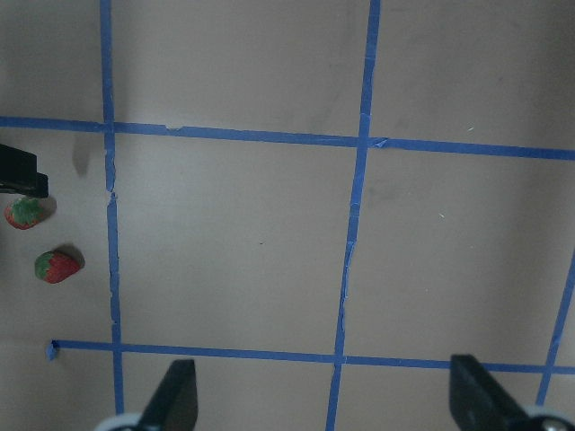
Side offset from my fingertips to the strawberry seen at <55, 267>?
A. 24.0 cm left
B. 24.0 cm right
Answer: A
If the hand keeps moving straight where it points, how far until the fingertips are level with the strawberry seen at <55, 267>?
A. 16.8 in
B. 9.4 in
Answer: B
